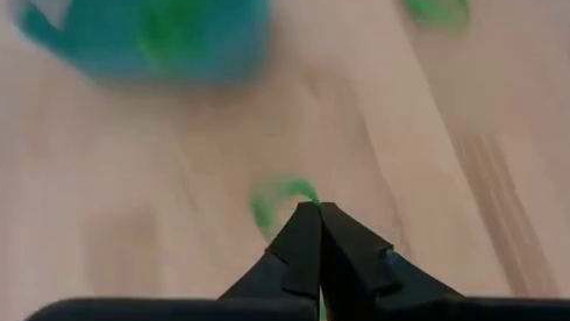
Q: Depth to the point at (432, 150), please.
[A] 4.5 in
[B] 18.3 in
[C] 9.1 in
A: [C]
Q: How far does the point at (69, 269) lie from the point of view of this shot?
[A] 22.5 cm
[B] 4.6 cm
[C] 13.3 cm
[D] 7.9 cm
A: [A]
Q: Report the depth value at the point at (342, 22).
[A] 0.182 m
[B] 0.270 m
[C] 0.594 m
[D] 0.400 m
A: [B]
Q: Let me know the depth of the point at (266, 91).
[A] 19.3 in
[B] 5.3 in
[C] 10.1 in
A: [C]
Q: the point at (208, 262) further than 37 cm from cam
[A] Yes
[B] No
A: [B]
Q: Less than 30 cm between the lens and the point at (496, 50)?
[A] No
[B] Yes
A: [B]
